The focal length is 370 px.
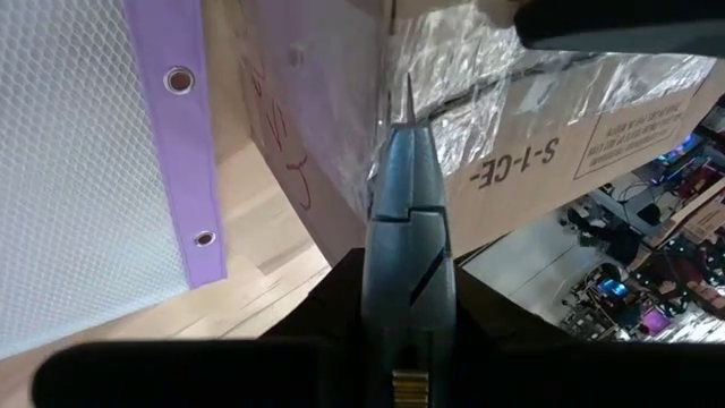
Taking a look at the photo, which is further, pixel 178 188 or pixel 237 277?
pixel 237 277

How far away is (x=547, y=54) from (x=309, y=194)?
98 mm

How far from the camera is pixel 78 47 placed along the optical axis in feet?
0.486

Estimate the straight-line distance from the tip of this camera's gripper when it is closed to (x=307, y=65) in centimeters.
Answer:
6.9

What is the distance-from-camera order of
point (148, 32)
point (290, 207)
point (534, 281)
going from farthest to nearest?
1. point (534, 281)
2. point (290, 207)
3. point (148, 32)

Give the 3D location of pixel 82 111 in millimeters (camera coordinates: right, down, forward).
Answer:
(-125, -41, 163)

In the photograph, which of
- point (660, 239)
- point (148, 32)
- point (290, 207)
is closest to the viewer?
point (148, 32)

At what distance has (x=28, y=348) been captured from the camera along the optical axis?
226 mm

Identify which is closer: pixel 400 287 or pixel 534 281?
pixel 400 287

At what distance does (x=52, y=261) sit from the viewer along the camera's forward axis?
0.650ft

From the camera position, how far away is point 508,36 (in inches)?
4.06

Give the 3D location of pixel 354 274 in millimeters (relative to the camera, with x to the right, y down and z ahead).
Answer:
(-2, 16, 84)

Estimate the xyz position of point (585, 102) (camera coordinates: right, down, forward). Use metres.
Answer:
(0.092, -0.041, 0.151)

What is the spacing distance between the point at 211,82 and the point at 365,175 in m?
0.123

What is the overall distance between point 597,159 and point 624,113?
2.5cm

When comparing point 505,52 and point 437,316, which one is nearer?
point 437,316

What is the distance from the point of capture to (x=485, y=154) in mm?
135

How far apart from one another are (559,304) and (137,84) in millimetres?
4016

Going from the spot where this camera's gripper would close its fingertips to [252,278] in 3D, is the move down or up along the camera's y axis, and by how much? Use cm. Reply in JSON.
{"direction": "down", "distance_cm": 4.3}

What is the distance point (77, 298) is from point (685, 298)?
402.7 centimetres

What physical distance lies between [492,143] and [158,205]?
185 mm

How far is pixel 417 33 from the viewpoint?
0.083 meters

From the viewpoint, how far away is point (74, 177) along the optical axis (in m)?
0.178

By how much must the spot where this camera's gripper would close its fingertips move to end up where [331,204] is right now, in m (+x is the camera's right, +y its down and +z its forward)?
(-0.022, -0.018, 0.025)

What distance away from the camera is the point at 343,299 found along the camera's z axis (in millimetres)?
72

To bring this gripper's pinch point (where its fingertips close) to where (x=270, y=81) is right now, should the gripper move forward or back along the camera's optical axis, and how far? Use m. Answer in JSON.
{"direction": "forward", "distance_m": 0.045}

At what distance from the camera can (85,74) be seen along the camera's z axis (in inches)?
6.10
